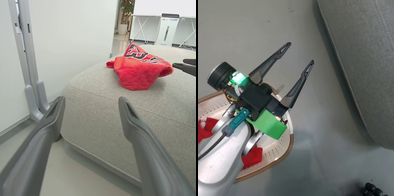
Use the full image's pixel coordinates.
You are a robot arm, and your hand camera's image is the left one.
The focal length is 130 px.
Prompt: Please determine how far apart the grey stand post located at x=33, y=89 and the seat located at x=185, y=114 are.
a: 230.5 cm b: 59.4 cm c: 117.0 cm
Response: b

Prompt: Measure the surface at x=70, y=56 to the surface at x=49, y=66, straight line.
a: 8.0 cm b: 17.5 cm
Response: b

Prompt: farther from camera: the seat located at x=185, y=114 or the surface at x=107, y=86?
a: the surface at x=107, y=86 b: the seat located at x=185, y=114
Response: a

Prompt: How far does the surface at x=38, y=109 lie from the point of view of this shot?
a: 66.8 cm b: 35.6 cm c: 125.3 cm
Response: a

Prompt: Find the depth of the grey stand post located at x=33, y=89.
a: 61.6 cm b: 32.4 cm c: 116.9 cm d: 17.1 cm
Response: a

Prompt: Distance of the surface at x=171, y=147 relative to the surface at x=28, y=126?
a: 123.6 cm b: 63.9 cm c: 239.0 cm
Response: b

Prompt: Any idea how far the surface at x=107, y=86 is from the surface at x=39, y=113?
a: 163.3 cm b: 82.3 cm c: 41.5 cm
Response: c

